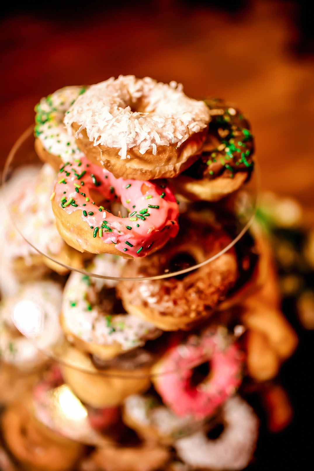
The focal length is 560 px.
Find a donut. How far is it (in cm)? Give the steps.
Location: (139, 126)
Edges: (65, 118), (205, 135)
Apparent size = √((205 − 65)² + (135 − 118)²) = 141 px
Actual size ≈ 8.8 cm
Distance = focal length × actual size / apparent size = 560 × 8.8 / 141 = 35.0 cm
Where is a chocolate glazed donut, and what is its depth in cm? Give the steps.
Location: (182, 288)
Edges: (133, 314), (230, 241)
Apparent size = √((230 − 133)² + (314 − 241)²) = 121 px
Actual size ≈ 8.7 cm
Distance = focal length × actual size / apparent size = 560 × 8.7 / 121 = 40.3 cm
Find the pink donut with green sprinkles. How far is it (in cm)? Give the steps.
Location: (100, 218)
Edges: (51, 194), (178, 228)
Apparent size = √((178 − 51)² + (228 − 194)²) = 131 px
Actual size ≈ 8.2 cm
Distance = focal length × actual size / apparent size = 560 × 8.2 / 131 = 35.1 cm
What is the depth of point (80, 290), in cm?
42.3
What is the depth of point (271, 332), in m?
0.52
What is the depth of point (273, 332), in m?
0.52
